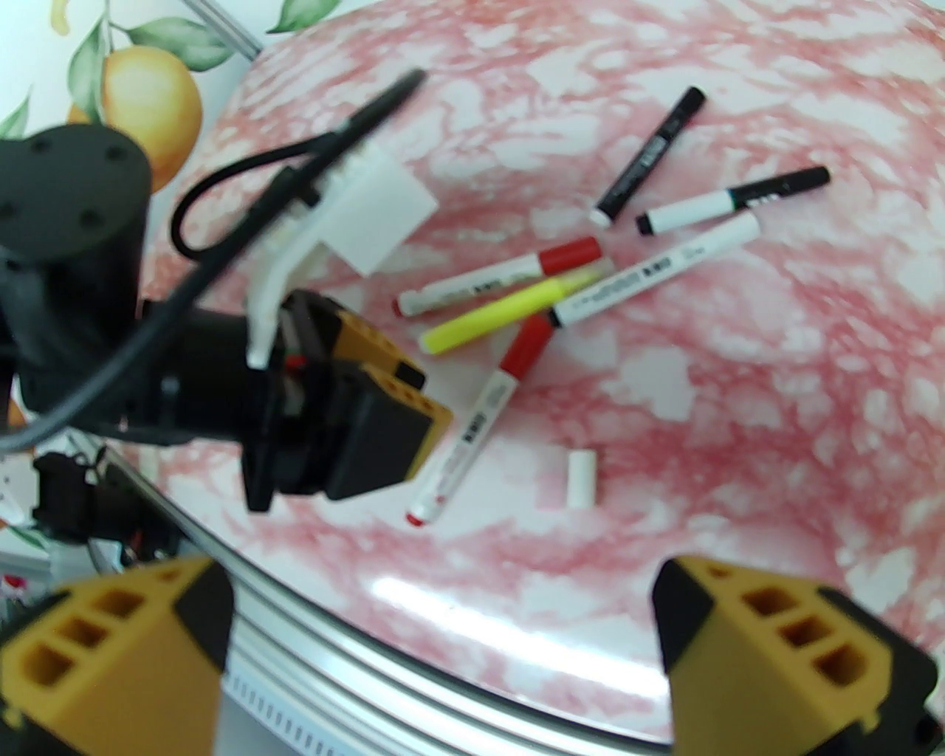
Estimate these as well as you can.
The gripper is lined up with the black pen @ (644, 161) once it moves 12.9 cm right and 6.8 cm up.
In the wrist camera image, the vertical offset of the red cap @ (562, 258) from the gripper's pointing line is 0.4 cm up.
The separation between the fingertips and the neon yellow pen @ (458, 331) measures 23.0 cm.
The forward distance from the fingertips along the gripper's pointing direction to the black pen @ (644, 161) is 25.2 cm.
With respect to the fingers, the red cap @ (562, 258) is located on the right.
The along-axis distance from the fingertips to the red cap @ (562, 258) works out to 22.8 cm.
